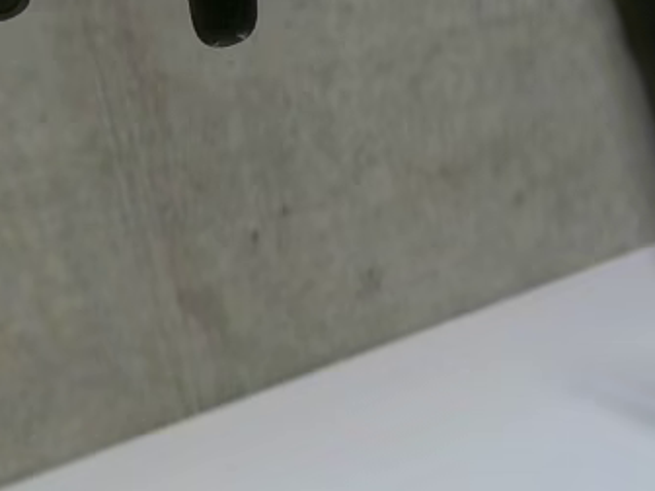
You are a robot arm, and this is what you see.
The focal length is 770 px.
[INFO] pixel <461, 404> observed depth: 64.8 cm
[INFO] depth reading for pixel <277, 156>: 74.3 cm
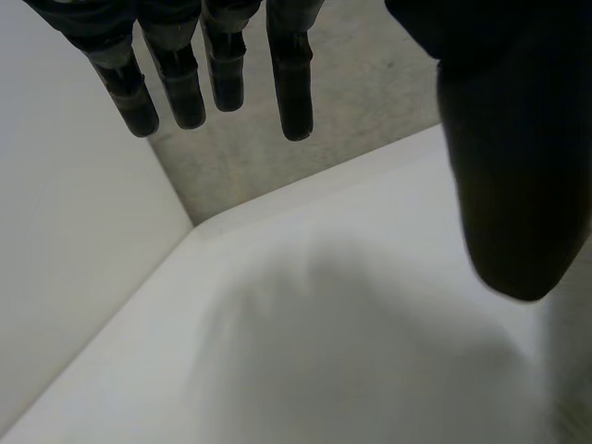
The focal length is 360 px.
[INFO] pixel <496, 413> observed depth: 10.0 cm
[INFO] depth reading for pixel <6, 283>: 25.2 cm
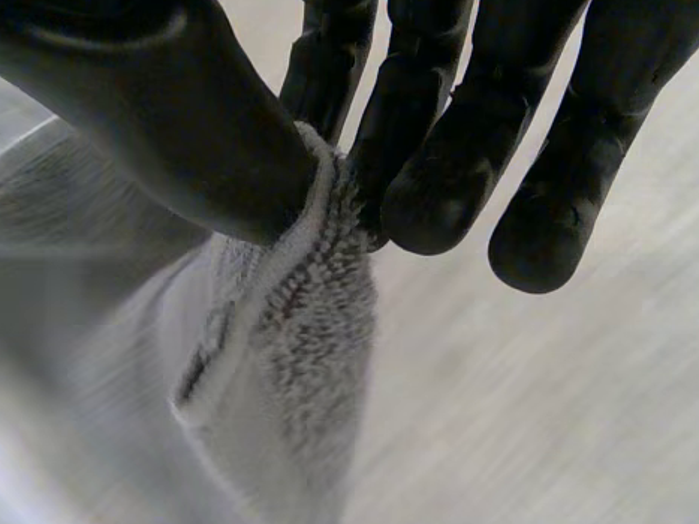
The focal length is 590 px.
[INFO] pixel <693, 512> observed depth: 48.1 cm
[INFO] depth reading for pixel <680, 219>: 52.7 cm
